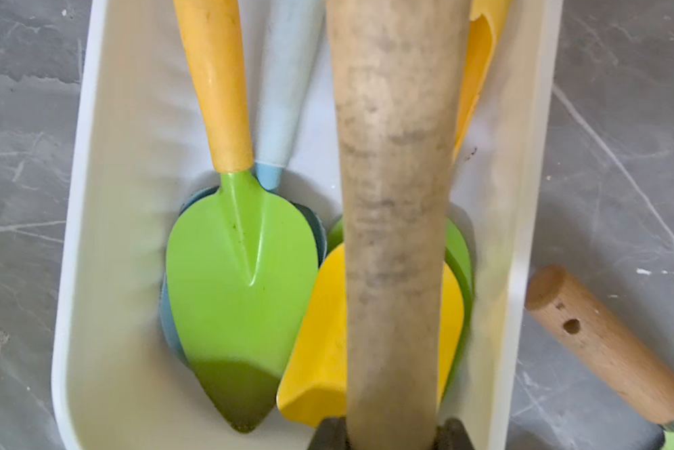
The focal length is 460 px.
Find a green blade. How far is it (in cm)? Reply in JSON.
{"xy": [239, 255], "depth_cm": 21.4}
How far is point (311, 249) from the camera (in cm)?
21.3
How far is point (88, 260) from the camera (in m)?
0.172
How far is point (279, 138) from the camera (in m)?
0.209
